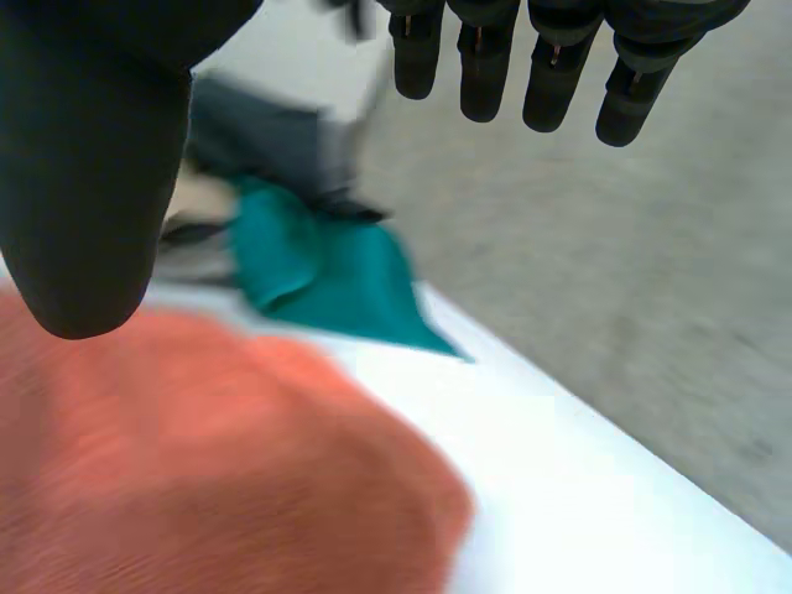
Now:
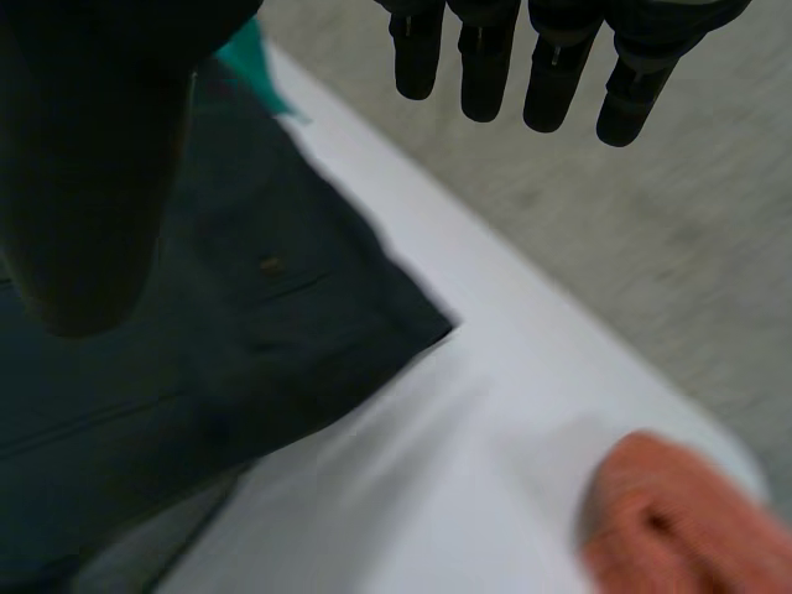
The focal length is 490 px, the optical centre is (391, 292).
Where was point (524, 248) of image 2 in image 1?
[764, 521]
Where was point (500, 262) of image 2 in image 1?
[752, 552]
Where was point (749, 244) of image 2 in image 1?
out of view
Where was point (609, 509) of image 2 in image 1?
out of view
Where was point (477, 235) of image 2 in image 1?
[699, 505]
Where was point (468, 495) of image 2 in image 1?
out of view
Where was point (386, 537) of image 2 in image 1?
out of view
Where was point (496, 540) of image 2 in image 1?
out of view
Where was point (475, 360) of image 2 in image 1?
out of view
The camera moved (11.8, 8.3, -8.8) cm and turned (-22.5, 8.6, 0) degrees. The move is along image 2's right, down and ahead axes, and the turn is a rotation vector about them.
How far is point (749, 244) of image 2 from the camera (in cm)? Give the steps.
Match in image 1: out of view, so can't triangulate
Depth ≈ 56.6 cm
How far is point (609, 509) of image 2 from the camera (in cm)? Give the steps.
Match in image 1: out of view, so can't triangulate
Depth ≈ 28.9 cm
